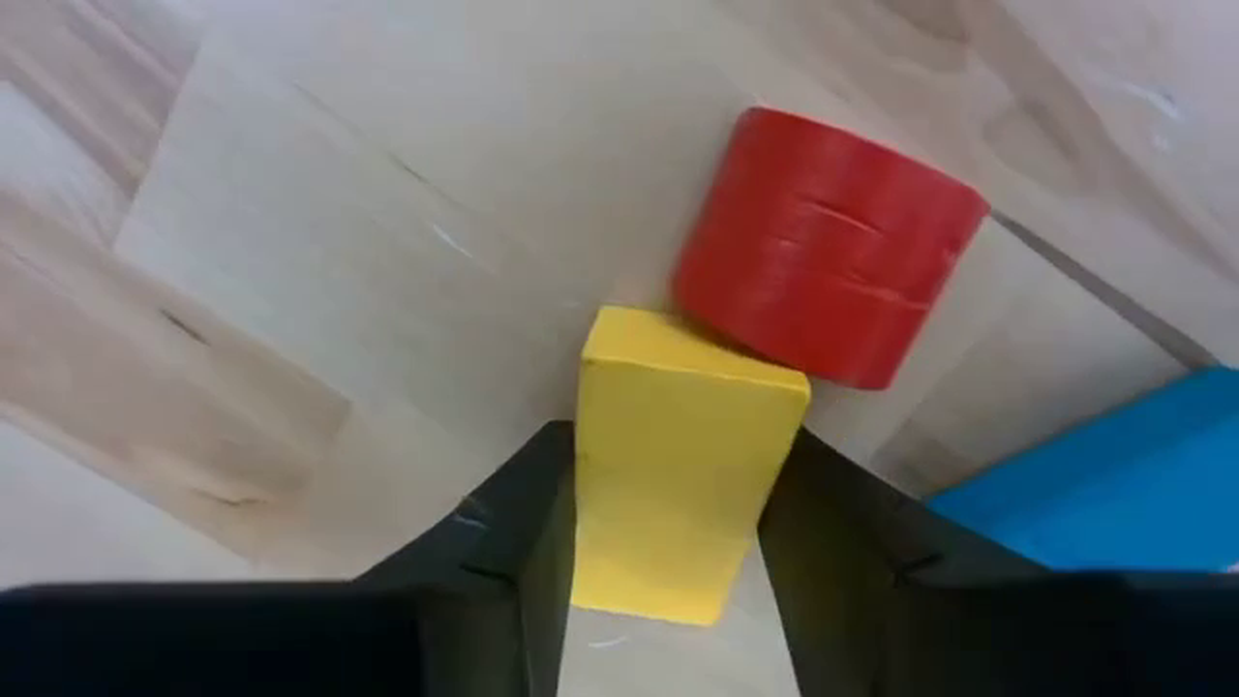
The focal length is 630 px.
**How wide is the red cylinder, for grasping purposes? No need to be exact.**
3 centimeters.

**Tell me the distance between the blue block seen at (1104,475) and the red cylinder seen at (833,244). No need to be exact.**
6 centimeters.

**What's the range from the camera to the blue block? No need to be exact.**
9 centimeters.

